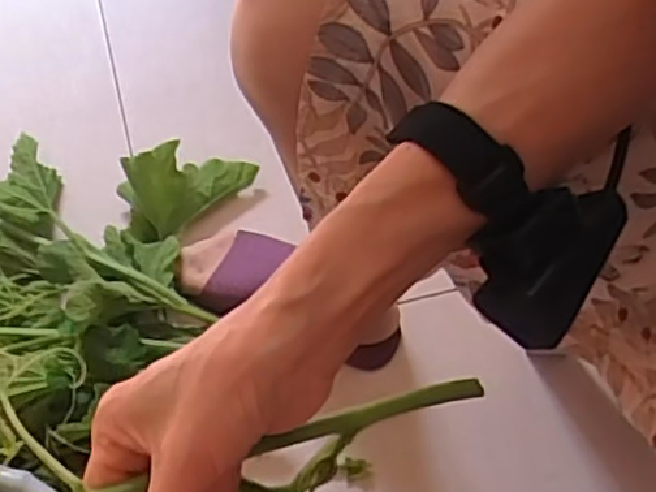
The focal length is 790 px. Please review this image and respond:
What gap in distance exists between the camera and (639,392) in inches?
21.33

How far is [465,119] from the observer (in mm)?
332

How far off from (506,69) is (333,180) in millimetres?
134

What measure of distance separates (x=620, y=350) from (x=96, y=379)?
40.0cm

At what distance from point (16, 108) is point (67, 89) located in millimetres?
65

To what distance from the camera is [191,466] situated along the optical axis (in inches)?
11.13

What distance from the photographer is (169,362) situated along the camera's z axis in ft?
1.012

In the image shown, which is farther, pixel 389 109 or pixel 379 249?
pixel 389 109

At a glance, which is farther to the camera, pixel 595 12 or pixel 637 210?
pixel 637 210

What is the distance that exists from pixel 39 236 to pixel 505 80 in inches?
23.87

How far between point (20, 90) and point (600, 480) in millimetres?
743

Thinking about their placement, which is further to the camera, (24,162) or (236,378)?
(24,162)

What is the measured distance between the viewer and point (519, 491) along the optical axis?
2.461 feet

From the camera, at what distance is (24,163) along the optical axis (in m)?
0.835

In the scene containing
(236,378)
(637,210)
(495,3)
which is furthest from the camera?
(637,210)

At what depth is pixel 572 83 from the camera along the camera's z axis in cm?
32.9

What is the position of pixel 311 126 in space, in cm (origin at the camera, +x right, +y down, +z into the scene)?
(-0.9, -6.1, 40.4)

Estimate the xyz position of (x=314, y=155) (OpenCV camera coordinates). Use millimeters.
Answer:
(-8, -49, 429)

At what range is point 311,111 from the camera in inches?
15.48

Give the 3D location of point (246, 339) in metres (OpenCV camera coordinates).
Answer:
(-0.030, 0.034, 0.291)

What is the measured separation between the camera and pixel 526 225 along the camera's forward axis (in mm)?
335

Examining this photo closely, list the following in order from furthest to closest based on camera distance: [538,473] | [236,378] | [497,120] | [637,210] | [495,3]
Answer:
[538,473], [637,210], [495,3], [497,120], [236,378]

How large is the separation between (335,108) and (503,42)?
8.7 centimetres
